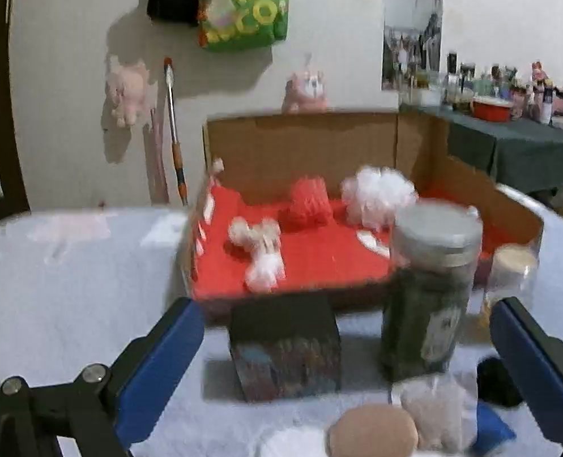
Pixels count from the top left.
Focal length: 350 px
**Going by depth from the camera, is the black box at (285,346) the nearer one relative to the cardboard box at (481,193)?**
yes

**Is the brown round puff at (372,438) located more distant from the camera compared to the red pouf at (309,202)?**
no

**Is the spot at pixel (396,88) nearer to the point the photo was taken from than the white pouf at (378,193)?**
no

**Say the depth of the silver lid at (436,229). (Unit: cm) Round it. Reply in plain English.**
The range from the camera to the silver lid at (436,229) is 18 centimetres.

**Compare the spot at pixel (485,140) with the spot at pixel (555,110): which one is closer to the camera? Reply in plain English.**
Looking at the spot at pixel (485,140) and the spot at pixel (555,110), the camera sits closer to the spot at pixel (485,140).

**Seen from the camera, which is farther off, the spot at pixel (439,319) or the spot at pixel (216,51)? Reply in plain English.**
Of the spot at pixel (439,319) and the spot at pixel (216,51), the one with the larger depth is the spot at pixel (216,51).

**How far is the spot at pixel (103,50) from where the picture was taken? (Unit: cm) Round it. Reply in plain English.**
The z-distance from the camera to the spot at pixel (103,50) is 118 centimetres.

